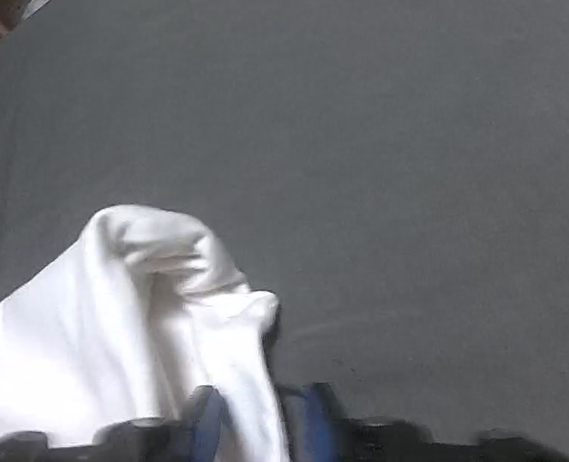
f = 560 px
The distance from the camera to the point at x=200, y=111 is 27.4 cm.
Between the point at x=337, y=3 and the point at x=346, y=203, the one that lies farther from the camera is the point at x=337, y=3.
From where the picture was taken, the point at x=114, y=19 is about 39.5 cm away.
The real-world distance between the point at x=200, y=111 and the point at x=83, y=163 is approximately 8.1 cm.
